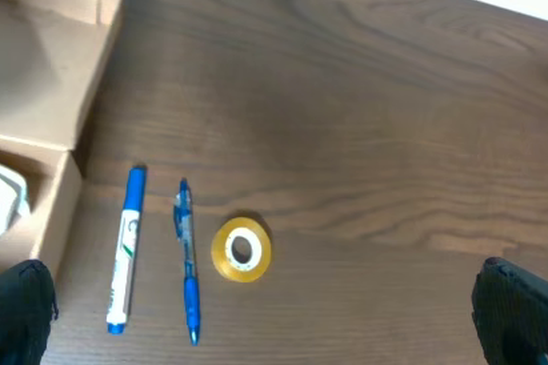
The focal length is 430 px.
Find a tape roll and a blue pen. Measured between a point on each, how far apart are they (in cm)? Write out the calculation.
Tape roll: at (242, 271), depth ≈ 39.2 cm
Blue pen: at (135, 193), depth ≈ 39.1 cm
Gap across the image ≈ 11.9 cm
Depth gap = 39.2 − 39.1 = 0.1 cm
Total distance = √(gap across the image² + depth gap²) = √(11.9² + 0.1²) = 11.9 cm
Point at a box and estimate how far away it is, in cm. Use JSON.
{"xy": [19, 53], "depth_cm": 34.4}
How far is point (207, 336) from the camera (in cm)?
38.1
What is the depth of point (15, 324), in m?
0.08
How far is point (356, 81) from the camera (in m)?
0.51
